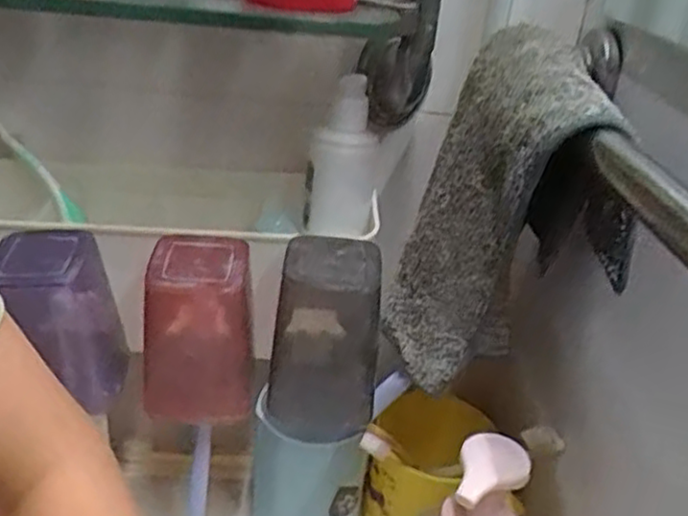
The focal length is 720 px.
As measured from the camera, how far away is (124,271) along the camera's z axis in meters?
0.444

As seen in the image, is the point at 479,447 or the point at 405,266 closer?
the point at 479,447

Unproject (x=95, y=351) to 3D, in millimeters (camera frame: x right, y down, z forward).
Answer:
(-148, 56, 421)

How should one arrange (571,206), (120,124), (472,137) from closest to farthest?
(571,206) < (472,137) < (120,124)

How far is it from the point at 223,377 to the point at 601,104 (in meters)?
0.253

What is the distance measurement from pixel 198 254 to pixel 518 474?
8.14 inches

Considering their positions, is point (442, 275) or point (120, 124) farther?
point (120, 124)

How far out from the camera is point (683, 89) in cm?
40.5

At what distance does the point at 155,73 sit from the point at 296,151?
0.370 ft

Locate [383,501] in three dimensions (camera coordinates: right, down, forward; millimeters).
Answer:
(27, 167, 495)

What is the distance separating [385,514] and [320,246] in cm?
20.3

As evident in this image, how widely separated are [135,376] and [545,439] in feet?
0.853

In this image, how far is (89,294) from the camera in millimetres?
408

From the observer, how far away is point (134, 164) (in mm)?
483

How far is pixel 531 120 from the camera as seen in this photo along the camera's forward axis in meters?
0.334

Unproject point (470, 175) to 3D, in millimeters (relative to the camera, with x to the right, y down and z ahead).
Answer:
(67, -44, 386)

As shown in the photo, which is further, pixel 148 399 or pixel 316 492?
pixel 316 492

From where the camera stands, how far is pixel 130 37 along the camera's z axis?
1.584 ft

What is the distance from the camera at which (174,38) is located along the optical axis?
0.481 metres

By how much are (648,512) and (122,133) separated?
1.299 ft

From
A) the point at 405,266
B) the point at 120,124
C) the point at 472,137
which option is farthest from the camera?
the point at 120,124

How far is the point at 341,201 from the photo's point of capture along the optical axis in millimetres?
468

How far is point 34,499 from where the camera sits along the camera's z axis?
0.871 feet
